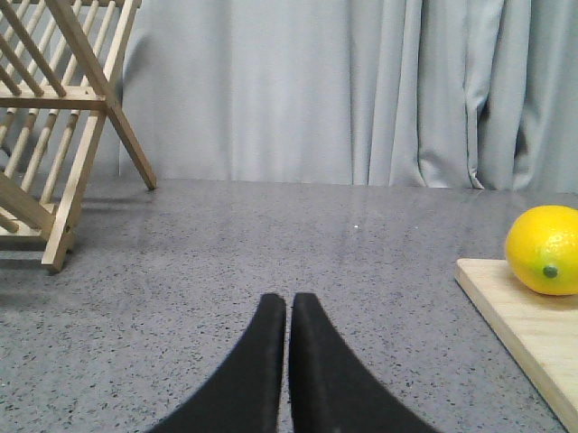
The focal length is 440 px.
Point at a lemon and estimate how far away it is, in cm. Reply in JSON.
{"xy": [540, 245], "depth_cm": 31.1}
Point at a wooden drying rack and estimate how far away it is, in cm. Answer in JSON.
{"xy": [34, 216], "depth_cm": 36.9}
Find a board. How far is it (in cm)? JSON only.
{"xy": [535, 324], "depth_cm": 29.7}
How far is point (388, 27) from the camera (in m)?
0.64
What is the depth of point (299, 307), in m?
0.10
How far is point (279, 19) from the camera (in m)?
0.65
